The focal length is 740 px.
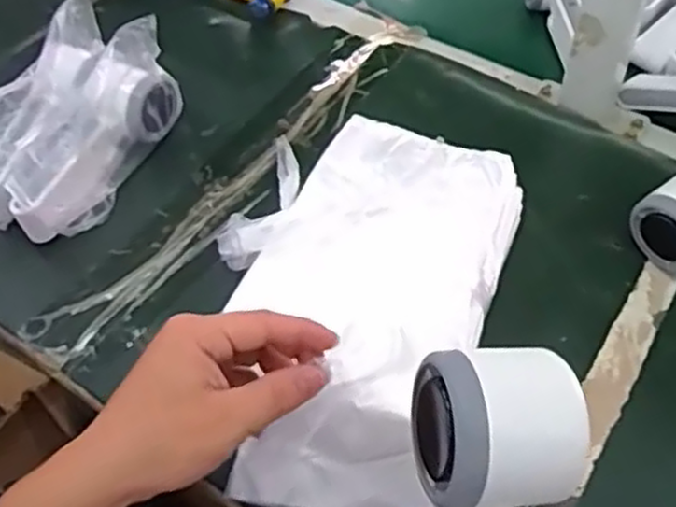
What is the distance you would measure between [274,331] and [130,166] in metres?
0.288

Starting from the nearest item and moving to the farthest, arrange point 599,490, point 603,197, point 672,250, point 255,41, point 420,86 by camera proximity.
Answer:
point 599,490 → point 672,250 → point 603,197 → point 420,86 → point 255,41

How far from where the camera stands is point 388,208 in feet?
1.743

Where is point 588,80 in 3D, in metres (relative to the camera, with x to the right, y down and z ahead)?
(0.204, -0.141, 0.587)

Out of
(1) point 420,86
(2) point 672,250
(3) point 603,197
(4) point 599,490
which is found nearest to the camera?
(4) point 599,490

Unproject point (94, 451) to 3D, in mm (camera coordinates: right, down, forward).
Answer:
(-114, 92, 365)

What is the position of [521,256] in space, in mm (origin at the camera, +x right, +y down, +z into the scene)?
(134, 1, 538)

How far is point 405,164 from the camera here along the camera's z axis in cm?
55.2

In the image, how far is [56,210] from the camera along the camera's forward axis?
55.7 centimetres

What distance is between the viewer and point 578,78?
0.591 m

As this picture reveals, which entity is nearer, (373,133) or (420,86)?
(373,133)

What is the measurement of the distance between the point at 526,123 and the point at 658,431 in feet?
0.870

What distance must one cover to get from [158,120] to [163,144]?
22 millimetres

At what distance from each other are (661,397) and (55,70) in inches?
20.30

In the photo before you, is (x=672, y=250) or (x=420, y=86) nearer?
(x=672, y=250)

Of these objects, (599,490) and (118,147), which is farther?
(118,147)

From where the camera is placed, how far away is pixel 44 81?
60.4 centimetres

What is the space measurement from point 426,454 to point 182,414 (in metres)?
0.126

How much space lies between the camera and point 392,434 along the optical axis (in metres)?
0.444

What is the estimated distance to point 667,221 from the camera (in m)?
0.510

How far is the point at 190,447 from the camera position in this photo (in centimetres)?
36.0

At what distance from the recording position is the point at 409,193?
0.537 m

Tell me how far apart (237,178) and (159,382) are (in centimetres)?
27.0
